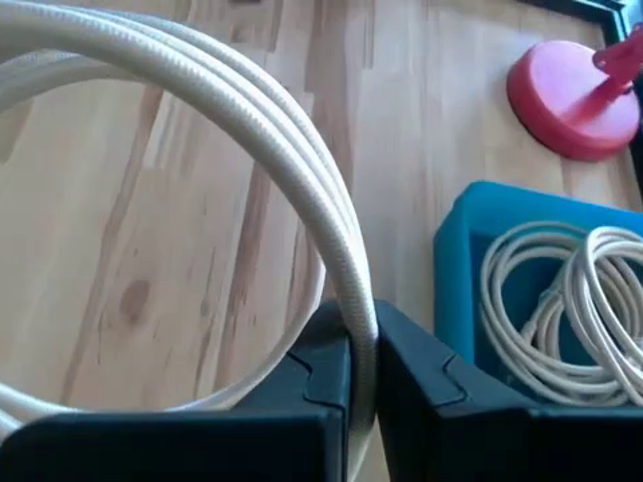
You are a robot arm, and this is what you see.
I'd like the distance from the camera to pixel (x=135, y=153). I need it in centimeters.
I'd say 35.5cm.

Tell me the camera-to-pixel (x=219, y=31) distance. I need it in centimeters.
It's roughly 42.1cm from the lens.

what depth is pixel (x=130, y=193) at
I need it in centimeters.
It's roughly 34.2cm from the lens.

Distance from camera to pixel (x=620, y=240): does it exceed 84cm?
No

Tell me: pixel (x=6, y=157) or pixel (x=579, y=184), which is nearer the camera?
The nearer one is pixel (x=6, y=157).

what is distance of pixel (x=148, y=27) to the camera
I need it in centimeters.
I'd estimate 8.4cm.

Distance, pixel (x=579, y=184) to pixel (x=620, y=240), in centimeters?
12.1cm

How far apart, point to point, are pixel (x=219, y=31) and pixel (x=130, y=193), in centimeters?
Just about 19.1cm.

